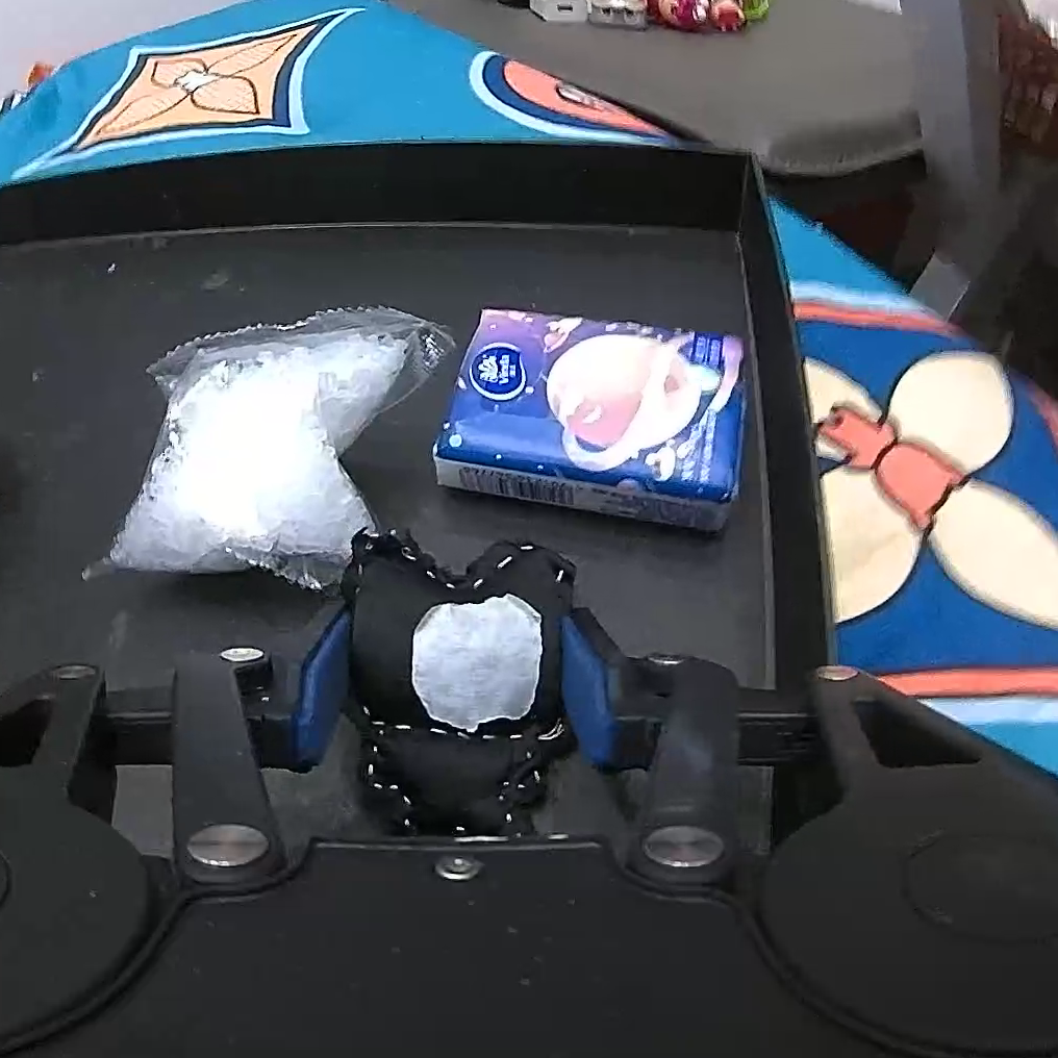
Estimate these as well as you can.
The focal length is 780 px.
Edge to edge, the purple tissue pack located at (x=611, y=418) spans 2.6 inches.
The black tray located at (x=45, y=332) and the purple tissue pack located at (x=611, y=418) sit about 8.2 inches from each other.
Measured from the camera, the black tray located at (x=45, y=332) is 10.1 inches away.
